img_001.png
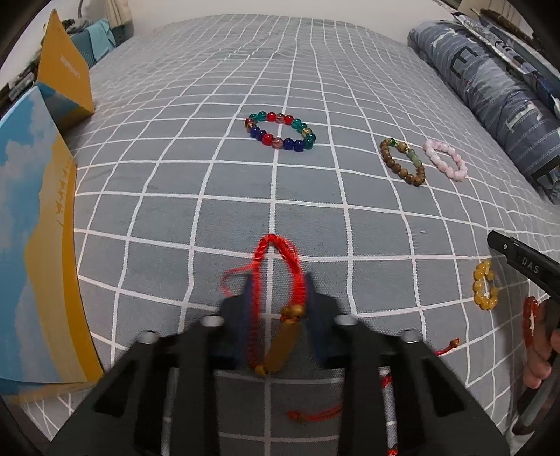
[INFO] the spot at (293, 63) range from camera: 34 cm.
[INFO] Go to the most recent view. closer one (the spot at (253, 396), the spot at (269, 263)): The spot at (253, 396).
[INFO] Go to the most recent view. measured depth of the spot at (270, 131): 19 cm.
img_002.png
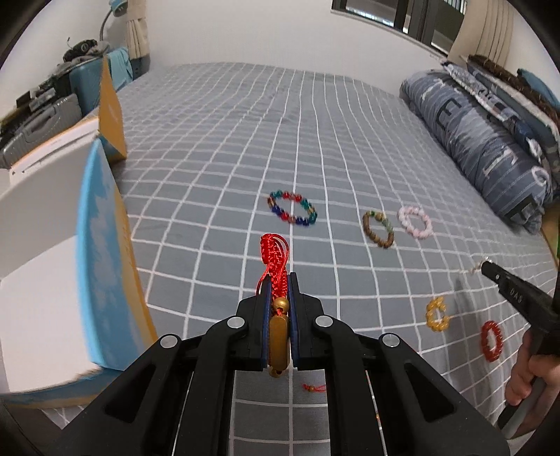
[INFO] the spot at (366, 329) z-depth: 19 cm.
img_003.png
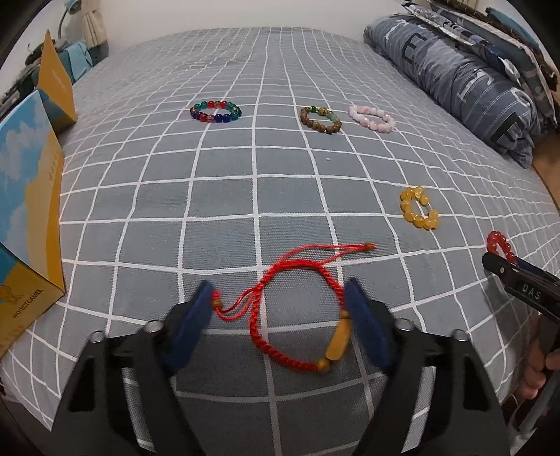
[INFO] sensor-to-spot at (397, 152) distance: 21 cm.
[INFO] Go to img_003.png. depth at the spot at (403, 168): 19 cm.
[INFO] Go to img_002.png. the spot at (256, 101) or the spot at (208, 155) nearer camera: The spot at (208, 155).
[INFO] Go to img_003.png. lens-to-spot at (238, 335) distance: 10 cm.
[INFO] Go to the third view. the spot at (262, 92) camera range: 28 cm.
